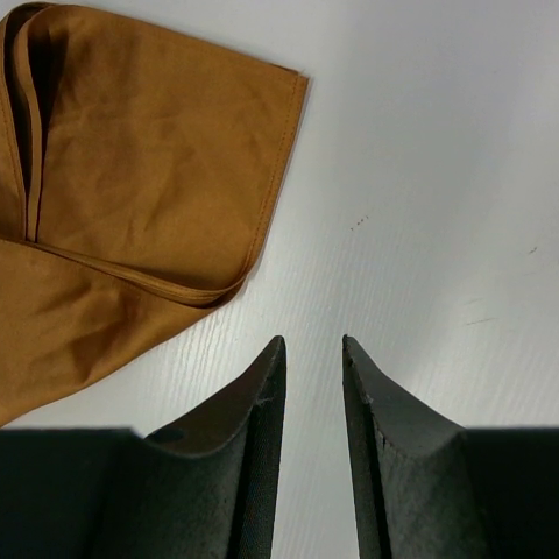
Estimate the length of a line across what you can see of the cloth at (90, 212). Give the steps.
True size ≈ 29.6 cm
Edges: (35, 406), (144, 23)
Size in pixels = √((144 - 35)² + (406 - 23)²) = 398 px
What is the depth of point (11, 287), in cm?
34.0
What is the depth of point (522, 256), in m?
0.276
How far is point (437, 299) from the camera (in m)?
0.289
